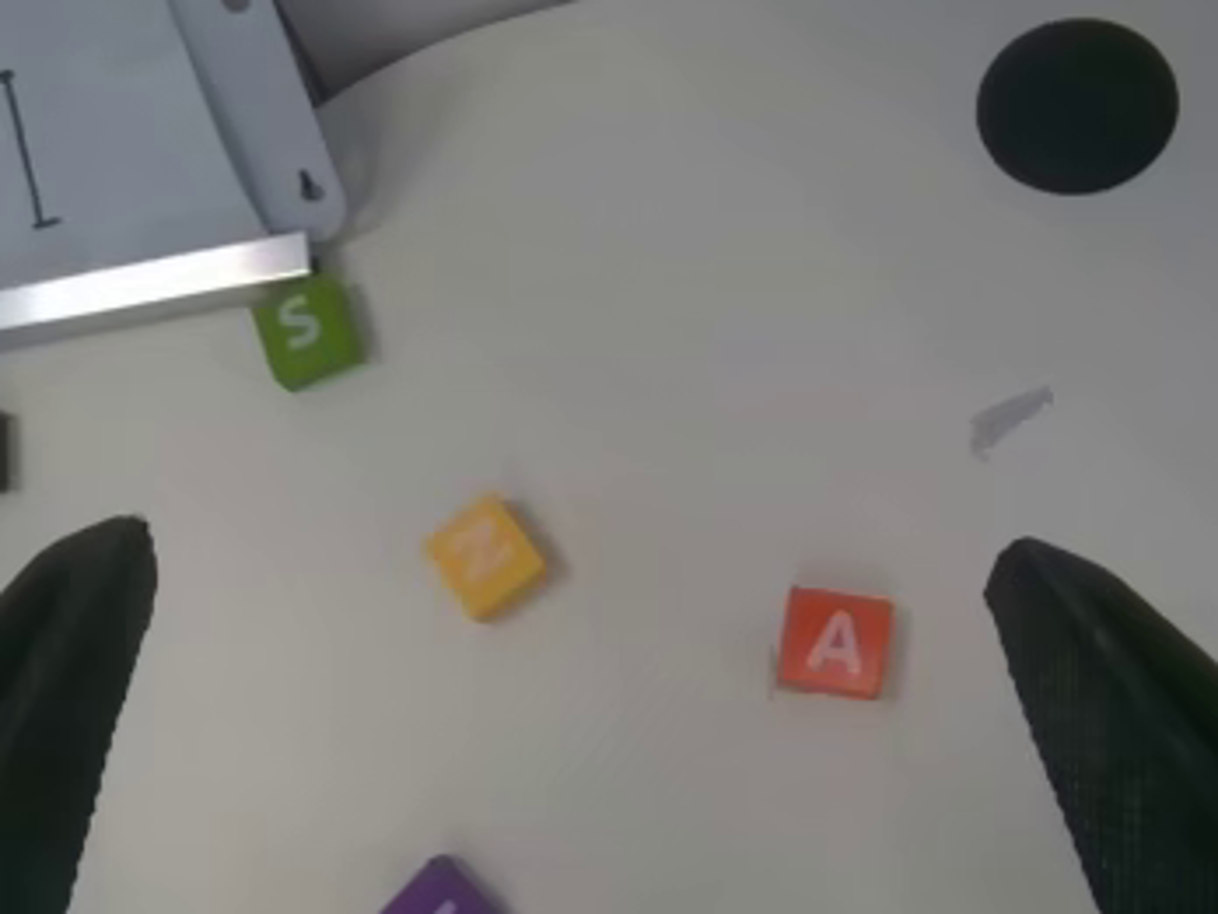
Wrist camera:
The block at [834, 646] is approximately 32 mm in width.
